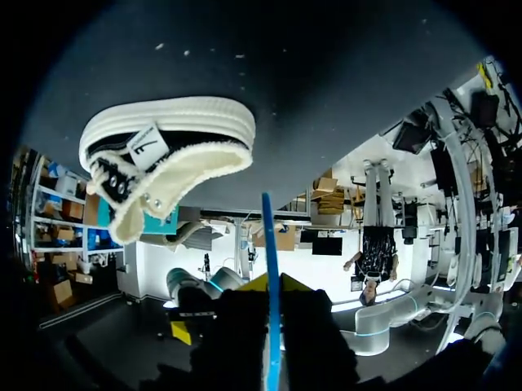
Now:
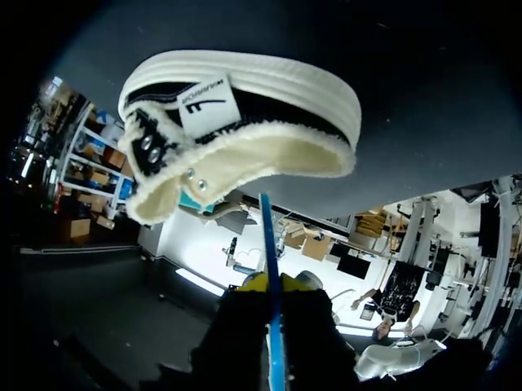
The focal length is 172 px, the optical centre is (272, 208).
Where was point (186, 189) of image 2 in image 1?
[147, 210]
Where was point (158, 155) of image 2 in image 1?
[124, 187]
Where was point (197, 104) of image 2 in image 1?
[141, 147]
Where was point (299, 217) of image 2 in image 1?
[258, 216]
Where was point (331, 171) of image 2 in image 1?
[239, 165]
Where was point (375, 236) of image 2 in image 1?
[339, 212]
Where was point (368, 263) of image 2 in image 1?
[340, 239]
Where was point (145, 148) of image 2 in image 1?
[113, 185]
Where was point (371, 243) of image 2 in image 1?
[337, 219]
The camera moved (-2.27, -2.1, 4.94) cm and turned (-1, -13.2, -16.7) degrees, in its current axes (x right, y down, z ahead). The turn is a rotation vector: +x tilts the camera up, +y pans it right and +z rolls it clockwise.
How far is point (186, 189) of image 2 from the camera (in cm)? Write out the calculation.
Match in image 1: (147, 210)
Lens distortion: too large to triangulate
Estimated depth ≈ 15.4 cm
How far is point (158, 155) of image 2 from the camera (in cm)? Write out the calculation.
Match in image 1: (124, 187)
Lens distortion: too large to triangulate
Estimated depth ≈ 8.3 cm
